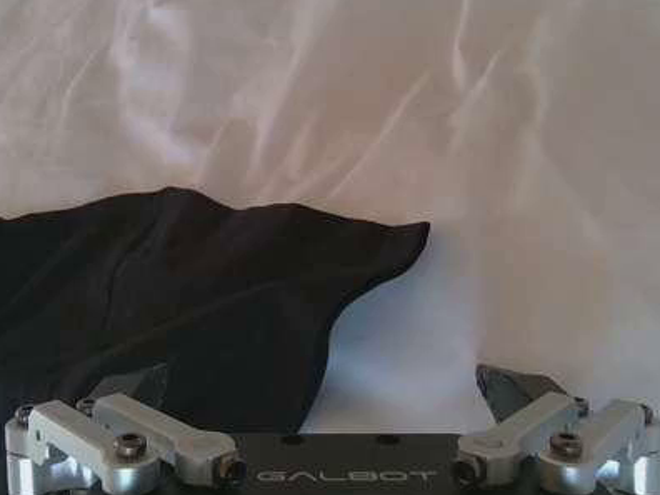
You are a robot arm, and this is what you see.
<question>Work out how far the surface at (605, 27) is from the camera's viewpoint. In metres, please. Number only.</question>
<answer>0.285</answer>
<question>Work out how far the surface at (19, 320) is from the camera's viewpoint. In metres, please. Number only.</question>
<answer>0.363</answer>
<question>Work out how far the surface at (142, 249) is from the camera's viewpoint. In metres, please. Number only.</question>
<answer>0.356</answer>
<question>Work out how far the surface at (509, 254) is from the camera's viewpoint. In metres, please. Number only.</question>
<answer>0.231</answer>
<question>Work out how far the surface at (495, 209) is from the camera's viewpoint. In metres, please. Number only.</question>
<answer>0.242</answer>
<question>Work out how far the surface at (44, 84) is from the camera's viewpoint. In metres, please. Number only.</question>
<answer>0.584</answer>
